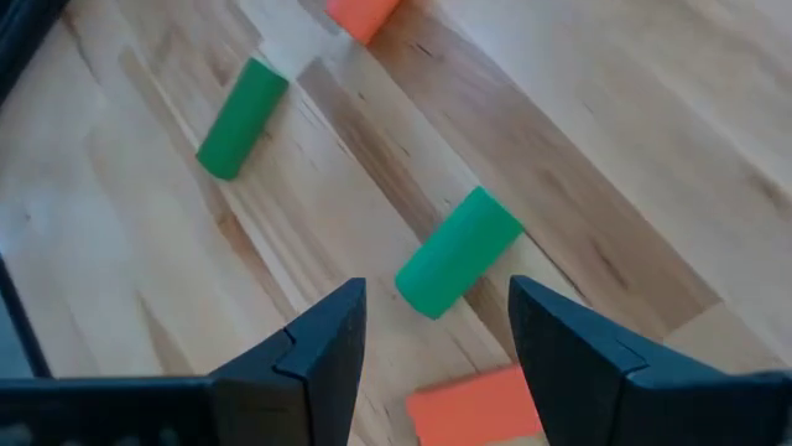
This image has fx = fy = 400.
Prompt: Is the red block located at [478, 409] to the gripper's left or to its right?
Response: Right

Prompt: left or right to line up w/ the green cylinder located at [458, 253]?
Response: Right

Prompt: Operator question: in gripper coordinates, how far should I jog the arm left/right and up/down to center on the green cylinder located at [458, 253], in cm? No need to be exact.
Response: Right by 1 cm; down by 2 cm

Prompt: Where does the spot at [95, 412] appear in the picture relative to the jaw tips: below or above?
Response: Below

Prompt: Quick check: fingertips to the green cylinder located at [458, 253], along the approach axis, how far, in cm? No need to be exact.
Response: 7 cm

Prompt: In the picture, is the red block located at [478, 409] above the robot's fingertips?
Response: No

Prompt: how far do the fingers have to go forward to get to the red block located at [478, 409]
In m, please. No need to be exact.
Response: 0.05 m

